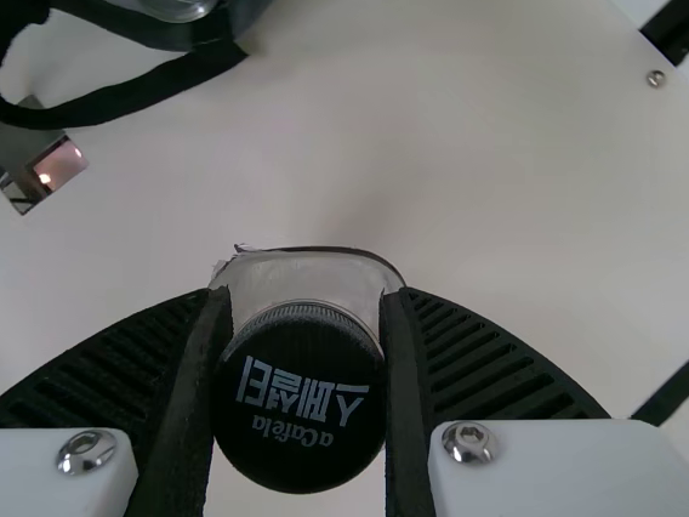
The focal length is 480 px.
Need depth of pixel (677, 274) from the camera. Answer in cm. Leave out the unit. 33.9
Need depth of pixel (621, 345) from the camera. Answer in cm. Leave out the unit. 33.2
Need depth of pixel (109, 397) from the camera. Answer in cm. Leave out the unit. 7.8
Need depth of pixel (599, 214) from the camera. Answer in cm. Leave out the unit. 34.4
Need depth of pixel (514, 136) from the camera. Answer in cm. Leave out the unit. 34.9
Need depth of pixel (184, 208) from the camera. Answer in cm. Leave out the unit. 33.4
how about pixel (536, 130), is it farther than 80cm from the camera
True or false? False
